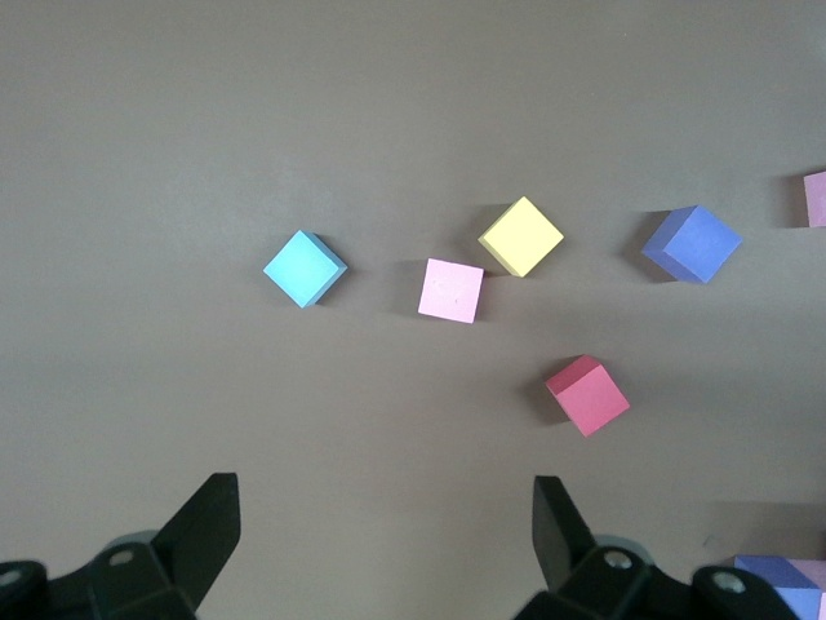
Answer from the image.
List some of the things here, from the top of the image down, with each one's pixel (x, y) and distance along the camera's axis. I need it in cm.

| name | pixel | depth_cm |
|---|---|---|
| yellow cube | [522, 237] | 52.6 |
| blue cube | [692, 244] | 52.5 |
| blue cube | [305, 268] | 53.9 |
| pink cube | [451, 291] | 53.6 |
| pink cube | [585, 389] | 54.6 |
| blue cube | [799, 593] | 56.5 |

